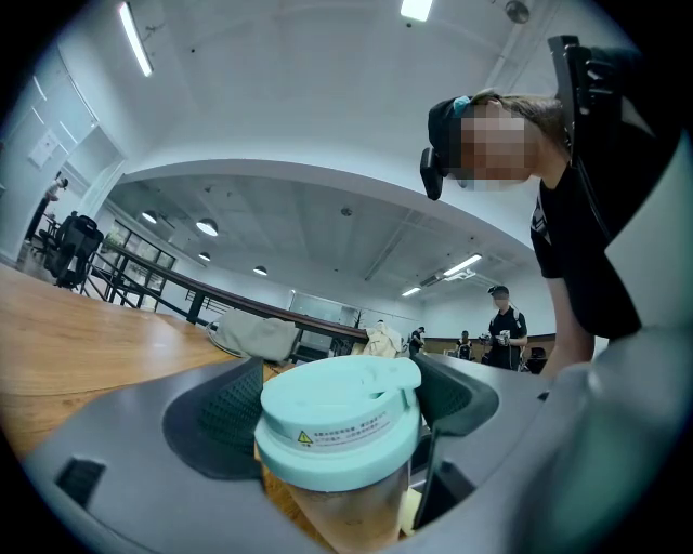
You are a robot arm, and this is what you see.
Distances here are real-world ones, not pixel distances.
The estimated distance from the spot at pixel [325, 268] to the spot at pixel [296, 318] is 4.72 m.
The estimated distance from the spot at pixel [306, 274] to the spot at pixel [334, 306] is 1.40 m.
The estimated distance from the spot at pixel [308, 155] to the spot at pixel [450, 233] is 3.13 m.
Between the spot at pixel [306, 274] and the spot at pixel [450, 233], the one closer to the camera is the spot at pixel [450, 233].
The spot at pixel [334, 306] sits 5.20 m from the camera.
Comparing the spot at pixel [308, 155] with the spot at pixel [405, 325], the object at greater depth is the spot at pixel [405, 325].
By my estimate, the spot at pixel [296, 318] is 0.82 m from the camera.
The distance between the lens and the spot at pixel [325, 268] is 5.50 m.
